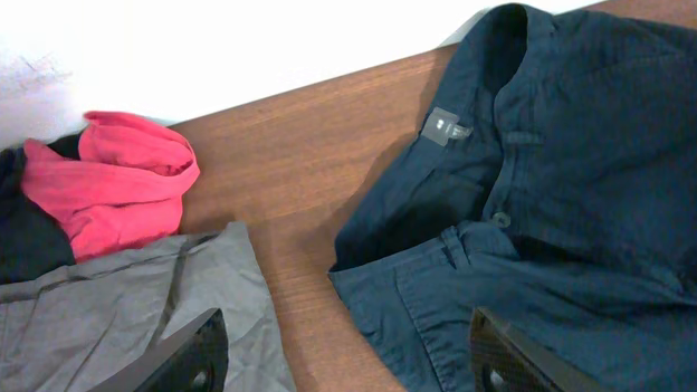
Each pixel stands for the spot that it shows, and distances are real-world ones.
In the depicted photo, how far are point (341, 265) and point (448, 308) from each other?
109mm

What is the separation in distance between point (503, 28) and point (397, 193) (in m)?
0.217

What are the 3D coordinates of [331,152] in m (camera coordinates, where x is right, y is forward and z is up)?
(-0.020, 0.413, 0.049)

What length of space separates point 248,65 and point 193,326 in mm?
352

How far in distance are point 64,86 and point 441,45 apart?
40.0 cm

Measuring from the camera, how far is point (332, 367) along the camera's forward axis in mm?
353

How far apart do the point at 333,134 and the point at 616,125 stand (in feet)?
0.945

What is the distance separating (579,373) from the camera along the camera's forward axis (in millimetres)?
60

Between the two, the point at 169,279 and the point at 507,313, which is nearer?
the point at 507,313

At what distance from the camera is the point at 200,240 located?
383 mm

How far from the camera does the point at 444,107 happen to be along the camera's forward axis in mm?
391

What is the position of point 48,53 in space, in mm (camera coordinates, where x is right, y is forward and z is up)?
(-256, 308, 122)

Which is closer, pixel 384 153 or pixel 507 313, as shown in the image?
pixel 507 313

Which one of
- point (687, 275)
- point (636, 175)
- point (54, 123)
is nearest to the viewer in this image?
point (687, 275)

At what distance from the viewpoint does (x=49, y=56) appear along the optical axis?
31.1 centimetres

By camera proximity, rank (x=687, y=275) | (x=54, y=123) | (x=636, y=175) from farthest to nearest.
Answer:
(x=54, y=123)
(x=636, y=175)
(x=687, y=275)

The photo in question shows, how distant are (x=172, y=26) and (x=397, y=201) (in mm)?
259

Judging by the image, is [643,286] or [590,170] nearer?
[643,286]

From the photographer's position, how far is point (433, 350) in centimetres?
32.7

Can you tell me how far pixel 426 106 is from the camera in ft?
1.363

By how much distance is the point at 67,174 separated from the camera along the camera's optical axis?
15.54 inches

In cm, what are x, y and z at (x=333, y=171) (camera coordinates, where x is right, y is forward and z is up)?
(-1.7, 40.7, 2.7)

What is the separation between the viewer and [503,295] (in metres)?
0.330
